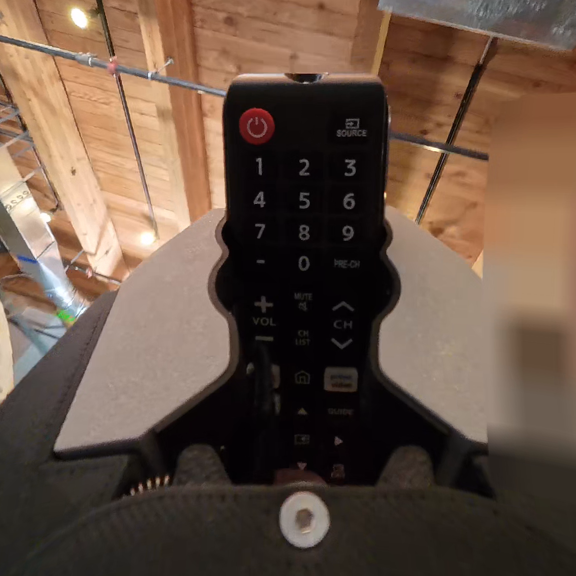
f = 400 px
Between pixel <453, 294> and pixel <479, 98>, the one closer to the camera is pixel <453, 294>.
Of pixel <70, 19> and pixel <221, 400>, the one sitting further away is pixel <70, 19>.
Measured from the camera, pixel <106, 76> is 3.05 m away.
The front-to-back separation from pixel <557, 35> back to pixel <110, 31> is 1.48 m.
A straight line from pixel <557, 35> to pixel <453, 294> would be 1.70 m long.
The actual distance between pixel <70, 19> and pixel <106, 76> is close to 0.42 m.
